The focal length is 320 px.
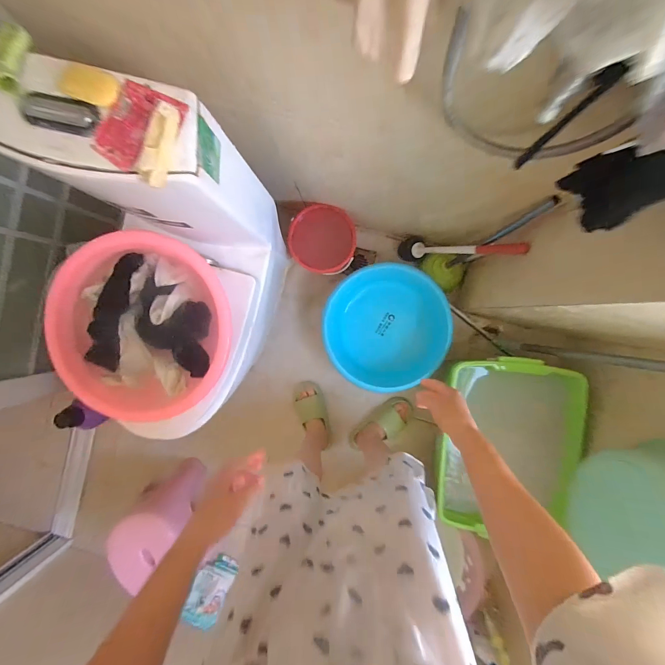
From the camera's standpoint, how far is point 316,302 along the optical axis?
1305mm

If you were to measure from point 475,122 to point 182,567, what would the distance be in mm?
673

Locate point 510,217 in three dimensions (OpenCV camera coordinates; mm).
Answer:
(417, -269, 740)

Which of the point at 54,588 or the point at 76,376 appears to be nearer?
the point at 76,376

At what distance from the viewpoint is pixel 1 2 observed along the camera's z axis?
1.341 feet

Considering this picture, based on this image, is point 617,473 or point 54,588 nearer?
point 617,473

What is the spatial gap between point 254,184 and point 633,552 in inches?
39.14

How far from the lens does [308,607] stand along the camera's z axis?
0.42 meters

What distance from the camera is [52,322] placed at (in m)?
0.66

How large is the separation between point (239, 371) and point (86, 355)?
0.34 meters

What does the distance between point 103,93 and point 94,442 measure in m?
1.56

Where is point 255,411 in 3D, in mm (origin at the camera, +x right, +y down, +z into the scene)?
(-348, 358, 1429)

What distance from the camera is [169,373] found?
0.69 m

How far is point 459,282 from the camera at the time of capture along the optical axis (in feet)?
3.72

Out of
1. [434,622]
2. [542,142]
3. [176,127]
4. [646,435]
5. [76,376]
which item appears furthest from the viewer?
[646,435]

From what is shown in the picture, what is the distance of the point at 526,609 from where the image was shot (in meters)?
0.32

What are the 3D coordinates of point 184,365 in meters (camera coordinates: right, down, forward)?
(-0.322, 0.072, 0.685)

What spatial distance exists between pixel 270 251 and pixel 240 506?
572mm

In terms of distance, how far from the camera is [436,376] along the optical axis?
3.897 feet

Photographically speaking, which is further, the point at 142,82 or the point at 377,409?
the point at 377,409

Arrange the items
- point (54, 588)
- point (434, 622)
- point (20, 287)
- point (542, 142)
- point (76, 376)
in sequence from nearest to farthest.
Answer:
1. point (542, 142)
2. point (434, 622)
3. point (76, 376)
4. point (20, 287)
5. point (54, 588)

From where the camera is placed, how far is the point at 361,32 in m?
0.22

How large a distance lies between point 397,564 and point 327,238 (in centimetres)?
88.3
